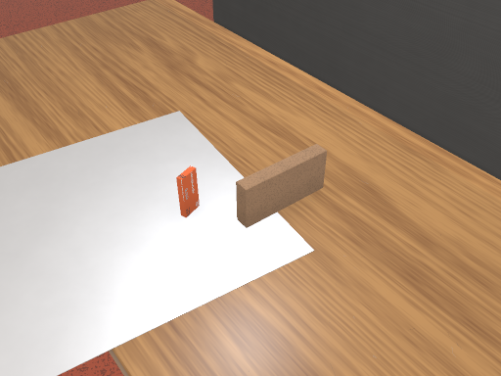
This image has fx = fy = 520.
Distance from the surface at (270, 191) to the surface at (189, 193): 0.100 m
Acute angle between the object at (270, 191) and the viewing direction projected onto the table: 53 degrees
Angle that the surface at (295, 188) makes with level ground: 90 degrees
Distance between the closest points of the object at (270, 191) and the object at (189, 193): 0.056 m
